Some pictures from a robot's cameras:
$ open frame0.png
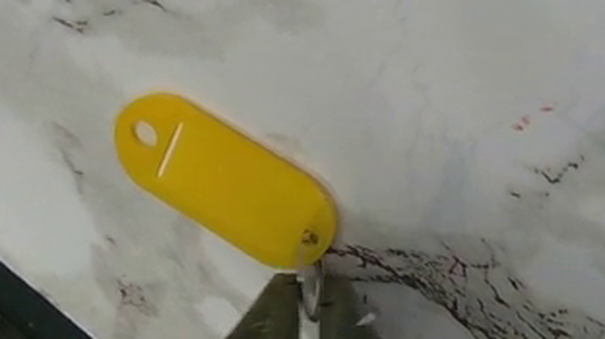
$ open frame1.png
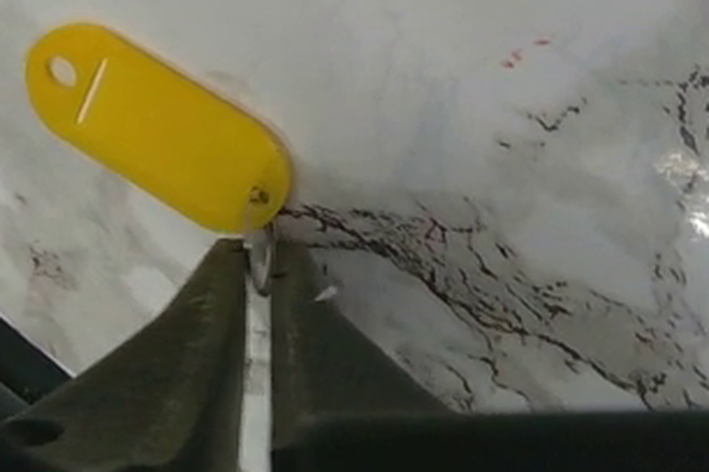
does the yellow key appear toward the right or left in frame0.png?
left
